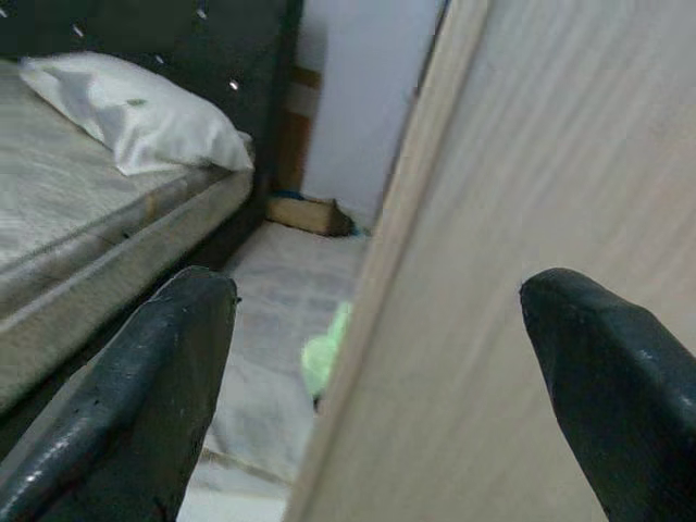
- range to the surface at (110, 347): 6.4 cm
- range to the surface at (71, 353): 75.6 cm
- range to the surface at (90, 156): 100.8 cm
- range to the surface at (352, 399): 27.5 cm
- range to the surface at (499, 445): 28.0 cm
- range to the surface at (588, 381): 7.5 cm
